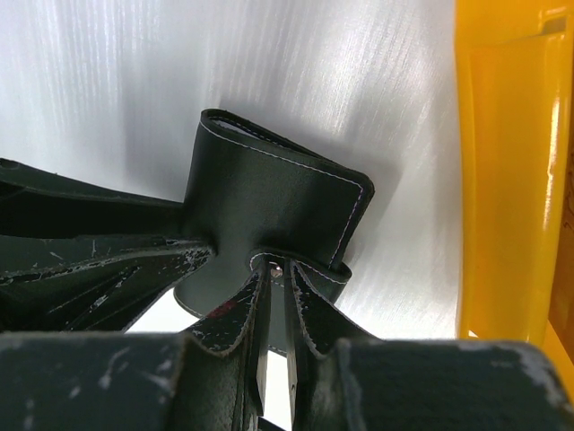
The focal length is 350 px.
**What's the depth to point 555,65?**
Close to 7.1 centimeters.

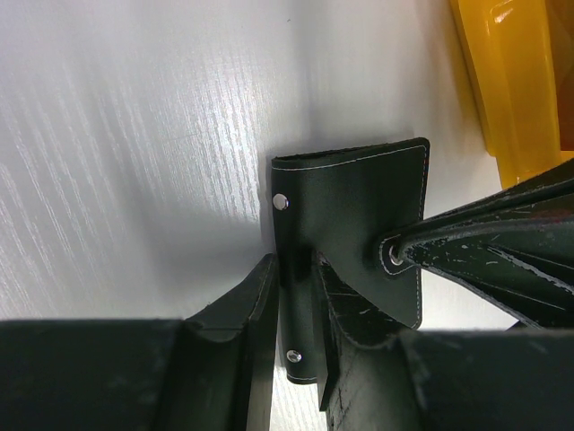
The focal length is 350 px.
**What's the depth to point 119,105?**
Close to 10.7 centimeters.

